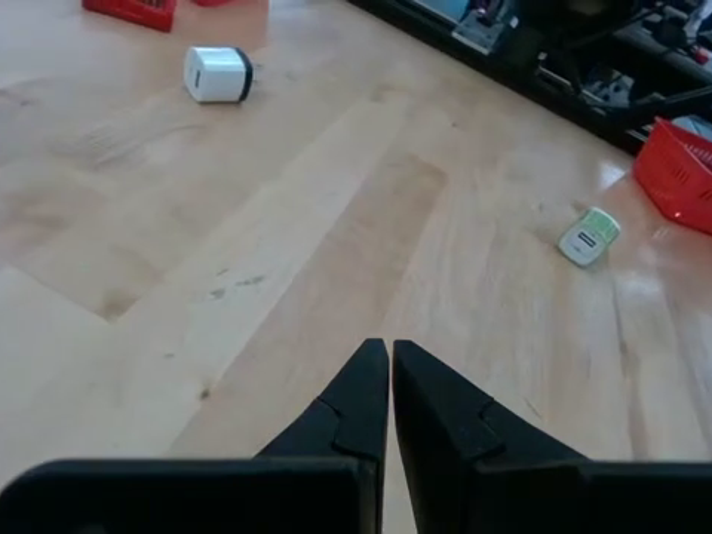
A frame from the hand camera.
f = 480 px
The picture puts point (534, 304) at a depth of 29 cm.
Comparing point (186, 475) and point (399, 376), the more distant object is point (399, 376).
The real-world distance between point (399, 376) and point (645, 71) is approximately 97 cm.
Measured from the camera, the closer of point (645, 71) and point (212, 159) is point (212, 159).
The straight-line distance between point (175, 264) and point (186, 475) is 19 cm.
